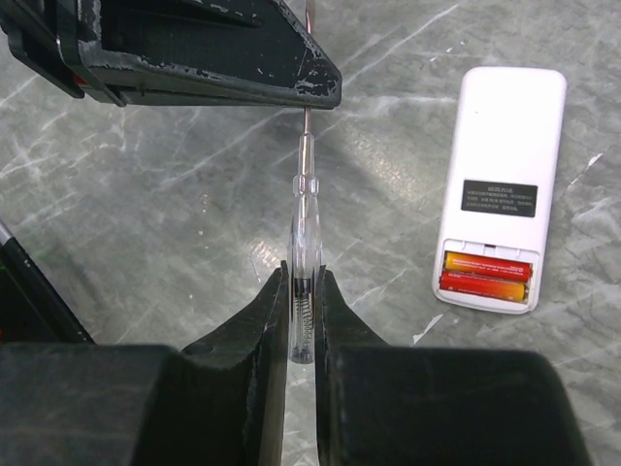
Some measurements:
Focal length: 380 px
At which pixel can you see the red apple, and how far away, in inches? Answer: I can't find the red apple in this picture.
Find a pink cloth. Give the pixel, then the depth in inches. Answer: I can't tell, because I don't see any pink cloth.
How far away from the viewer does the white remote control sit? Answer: 8.0 inches
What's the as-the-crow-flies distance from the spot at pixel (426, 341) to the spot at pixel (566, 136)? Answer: 5.6 inches
